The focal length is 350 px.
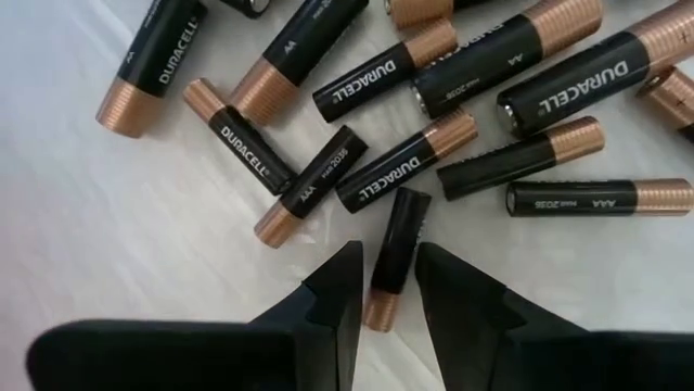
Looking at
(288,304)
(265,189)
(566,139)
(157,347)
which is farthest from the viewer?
(265,189)

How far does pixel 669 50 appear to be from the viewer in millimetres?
83

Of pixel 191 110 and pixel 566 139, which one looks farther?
pixel 191 110

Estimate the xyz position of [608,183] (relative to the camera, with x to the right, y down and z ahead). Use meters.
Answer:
(0.069, -0.004, 0.093)

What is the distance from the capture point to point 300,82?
0.337ft

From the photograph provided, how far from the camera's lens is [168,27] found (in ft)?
0.340

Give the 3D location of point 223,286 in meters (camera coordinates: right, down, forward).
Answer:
(-0.043, 0.030, 0.120)

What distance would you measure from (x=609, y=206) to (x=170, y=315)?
0.464ft

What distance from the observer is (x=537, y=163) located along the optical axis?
0.094 m

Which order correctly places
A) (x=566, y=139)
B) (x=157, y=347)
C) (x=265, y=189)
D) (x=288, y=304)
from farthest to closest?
(x=265, y=189) > (x=566, y=139) > (x=288, y=304) > (x=157, y=347)

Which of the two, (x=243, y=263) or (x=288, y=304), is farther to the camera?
(x=243, y=263)

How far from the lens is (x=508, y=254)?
4.12 inches

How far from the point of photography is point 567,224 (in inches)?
3.99

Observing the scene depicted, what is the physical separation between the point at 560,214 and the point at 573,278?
0.022 m

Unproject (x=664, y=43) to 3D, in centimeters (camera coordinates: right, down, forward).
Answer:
(7.5, -3.7, 8.3)

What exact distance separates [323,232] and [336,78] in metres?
0.048

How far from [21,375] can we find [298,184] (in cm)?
13.9

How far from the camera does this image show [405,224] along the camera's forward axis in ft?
0.332

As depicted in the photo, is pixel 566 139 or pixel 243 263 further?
pixel 243 263

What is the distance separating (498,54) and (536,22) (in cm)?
1.2

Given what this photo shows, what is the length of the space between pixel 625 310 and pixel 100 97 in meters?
0.181

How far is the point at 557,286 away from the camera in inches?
4.07

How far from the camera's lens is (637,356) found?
0.034 m
